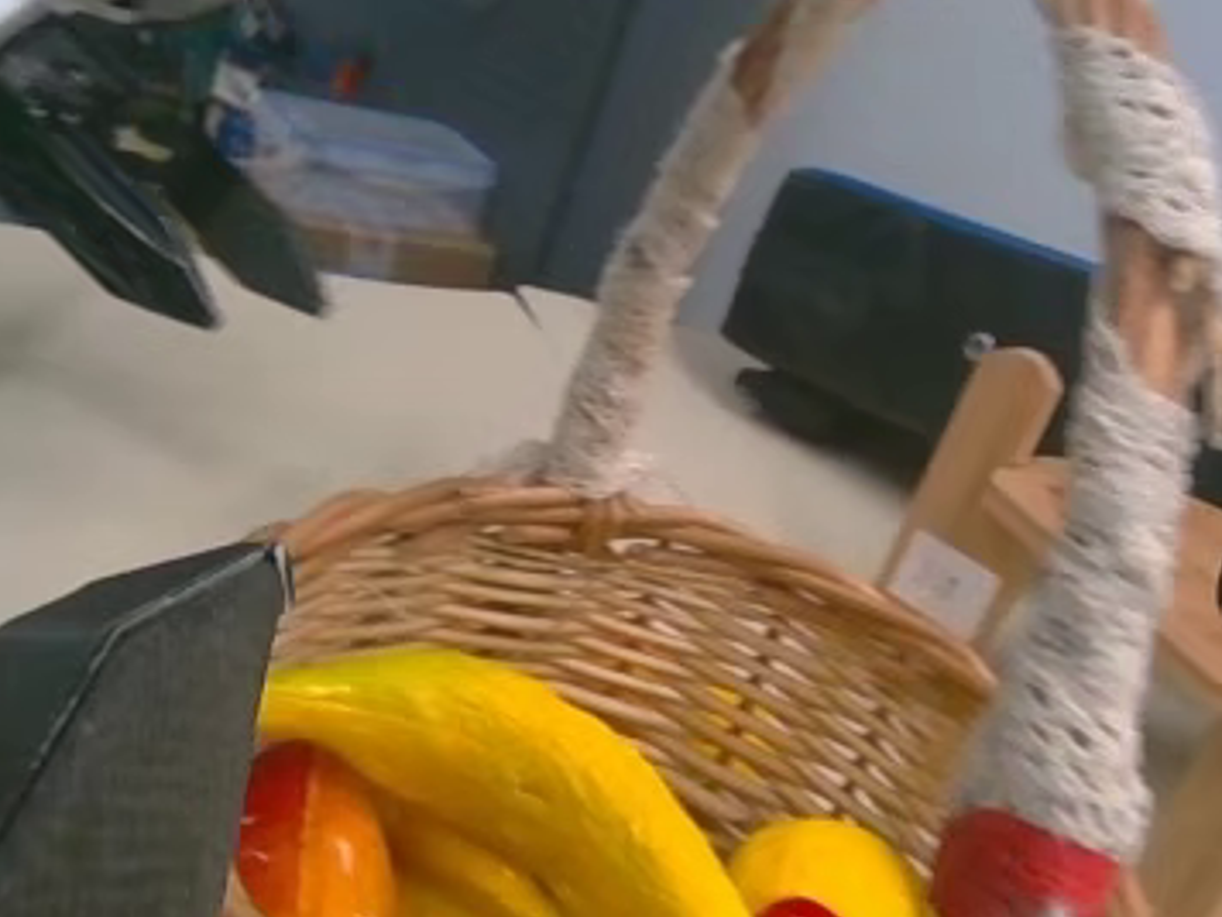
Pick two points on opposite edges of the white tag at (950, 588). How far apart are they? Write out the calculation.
Physical span ≈ 4.1 cm
Edge pixels: (899, 555), (986, 611)
Apparent span = √((986 − 899)² + (611 − 555)²) = 103 px
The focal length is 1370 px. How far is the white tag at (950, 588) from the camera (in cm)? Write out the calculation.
Depth = focal length × physical span ÷ apparent span = 1370 × 4.1 ÷ 103 = 54.5 cm
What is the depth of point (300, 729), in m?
0.268
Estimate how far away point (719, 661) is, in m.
0.353
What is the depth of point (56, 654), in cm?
7.0
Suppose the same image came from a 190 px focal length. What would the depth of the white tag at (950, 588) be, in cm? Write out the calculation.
Depth = focal length × physical span ÷ apparent span = 190 × 4.1 ÷ 103 = 7.6 cm
